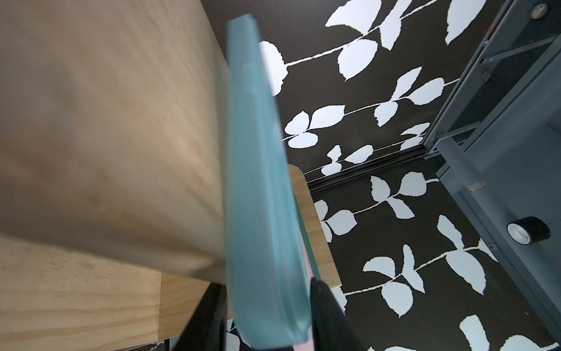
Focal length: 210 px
Depth comparison of the spot at column 363, row 128 and the spot at column 448, row 7: the farther is the spot at column 363, row 128.
Measured in 3D, the distance from the spot at column 455, row 316 to the spot at column 309, row 83 is 66.1 centimetres.
The photo places the spot at column 348, row 67 at a depth of 42.5 centimetres.
The distance between the lens and the spot at column 309, row 83 is 43.1 centimetres.
The spot at column 424, row 101 sits 58.0 centimetres from the camera.
